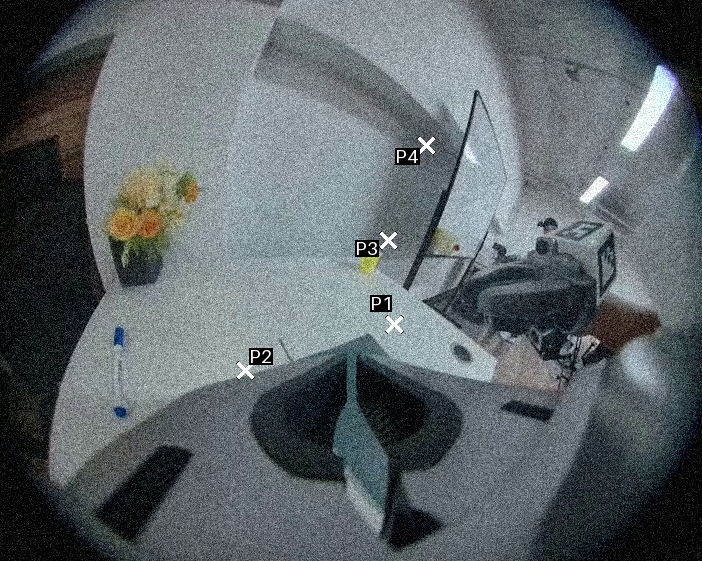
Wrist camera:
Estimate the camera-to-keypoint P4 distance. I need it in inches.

31.1

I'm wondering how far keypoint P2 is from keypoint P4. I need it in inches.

49.7

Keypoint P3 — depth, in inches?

41.3

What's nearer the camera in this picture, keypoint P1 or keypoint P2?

keypoint P2

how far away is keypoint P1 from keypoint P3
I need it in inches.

30.8

